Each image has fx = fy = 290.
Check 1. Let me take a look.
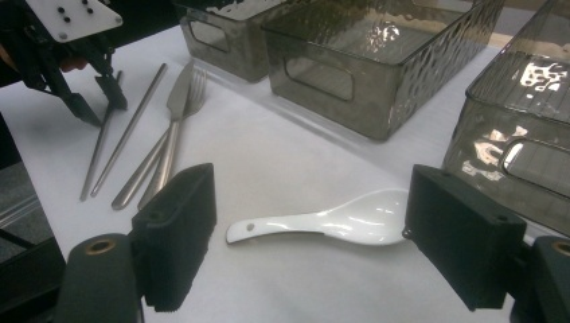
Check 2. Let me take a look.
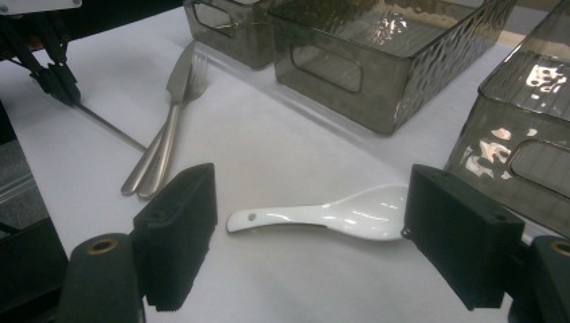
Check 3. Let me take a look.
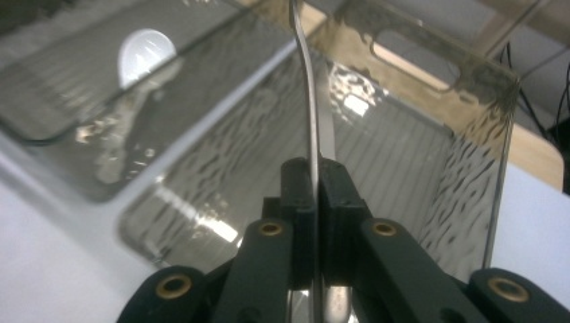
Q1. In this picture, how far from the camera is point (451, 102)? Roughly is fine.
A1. 0.28 meters

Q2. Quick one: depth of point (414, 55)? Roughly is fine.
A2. 0.27 meters

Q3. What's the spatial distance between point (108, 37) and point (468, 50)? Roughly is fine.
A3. 0.32 meters

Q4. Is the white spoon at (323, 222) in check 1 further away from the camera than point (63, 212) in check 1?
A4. nope

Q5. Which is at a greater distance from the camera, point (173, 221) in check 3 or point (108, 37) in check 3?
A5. point (108, 37) in check 3

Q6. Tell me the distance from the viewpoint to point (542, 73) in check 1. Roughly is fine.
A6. 0.32 meters

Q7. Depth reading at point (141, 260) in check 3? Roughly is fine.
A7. 0.19 meters

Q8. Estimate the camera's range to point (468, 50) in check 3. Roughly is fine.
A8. 0.24 meters

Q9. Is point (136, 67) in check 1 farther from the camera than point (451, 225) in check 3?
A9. yep

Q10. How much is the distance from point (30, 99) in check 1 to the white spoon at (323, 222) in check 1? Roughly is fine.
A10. 0.43 meters

